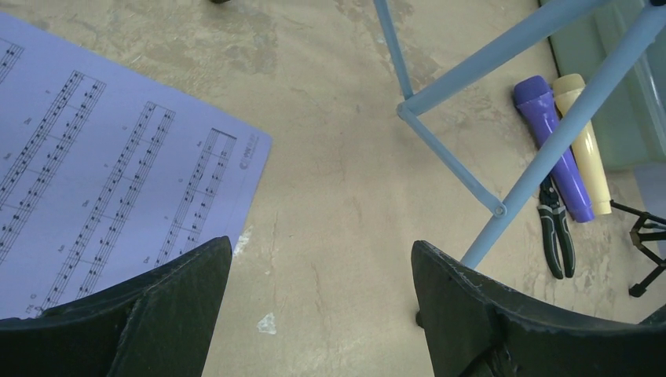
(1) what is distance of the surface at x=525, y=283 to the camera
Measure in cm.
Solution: I'd estimate 44 cm.
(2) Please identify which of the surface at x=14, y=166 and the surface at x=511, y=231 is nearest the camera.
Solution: That's the surface at x=14, y=166.
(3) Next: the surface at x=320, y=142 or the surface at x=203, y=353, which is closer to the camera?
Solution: The closer one is the surface at x=203, y=353.
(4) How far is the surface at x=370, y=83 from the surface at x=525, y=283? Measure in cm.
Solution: Close to 33 cm.
